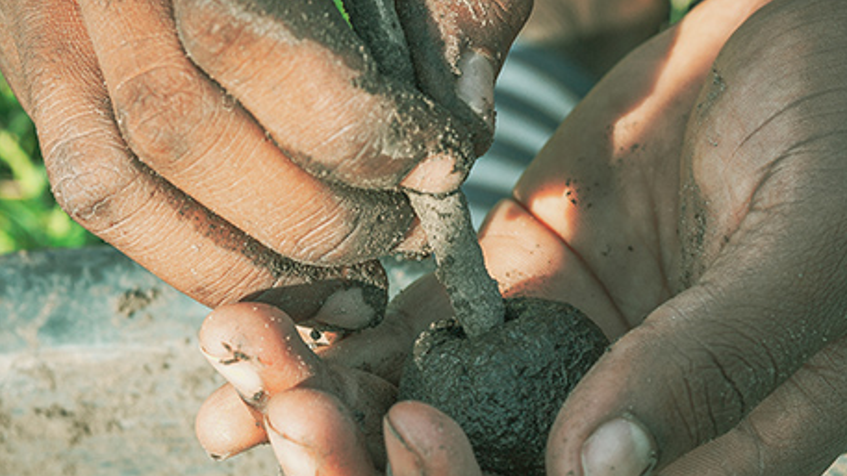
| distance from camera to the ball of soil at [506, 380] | 28.4 centimetres |
